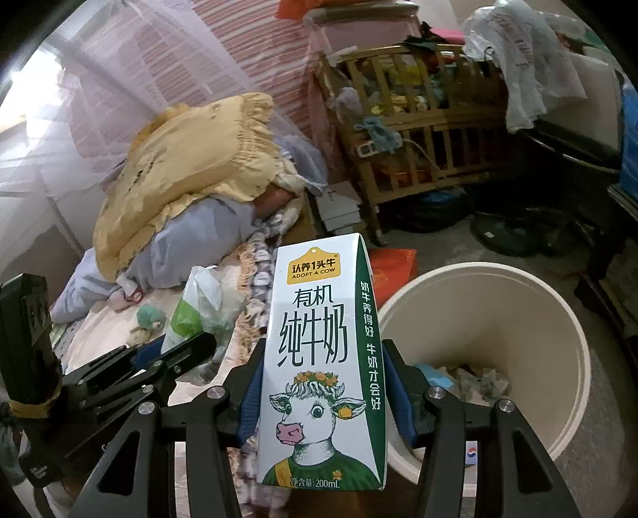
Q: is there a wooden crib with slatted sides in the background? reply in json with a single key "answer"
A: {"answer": "yes"}
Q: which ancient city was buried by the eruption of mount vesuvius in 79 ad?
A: pompeii
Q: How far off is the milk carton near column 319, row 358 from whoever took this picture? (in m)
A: 0.093 m
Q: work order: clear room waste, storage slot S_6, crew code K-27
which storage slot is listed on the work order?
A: S_6
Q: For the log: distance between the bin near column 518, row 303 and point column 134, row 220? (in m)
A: 0.750 m
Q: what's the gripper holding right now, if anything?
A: it's holding a white and green milk carton with a cartoon cow on it.
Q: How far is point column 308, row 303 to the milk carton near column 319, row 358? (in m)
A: 0.027 m
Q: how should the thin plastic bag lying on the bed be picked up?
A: gently pinch it from the top
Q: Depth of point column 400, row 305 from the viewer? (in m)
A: 0.280 m
